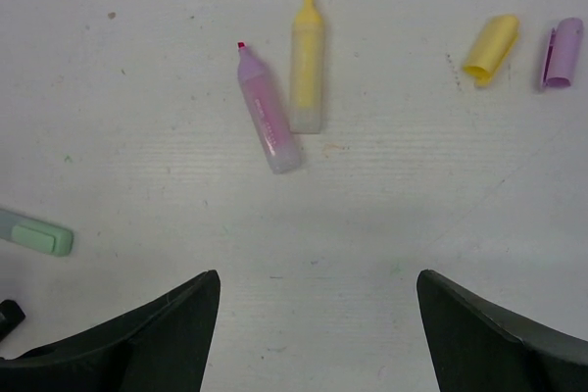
How far is the pink pen at 281,153 laterally from where the fingertips are? Report lengths in cm.
2.9 centimetres to the left.

Suppose you drive the end effector forward by 6.4 centimetres. Would you still come up short of the pink pen at 281,153?
Yes.

The yellow cap at 497,38 - right of the hand or not?
Yes.

In the approach direction, what's the distance between the fingertips and the purple cap at 564,40? Report lengths in cm.
Approximately 16.3 centimetres.

right shift needed to reach the purple cap at 564,40?
Yes.

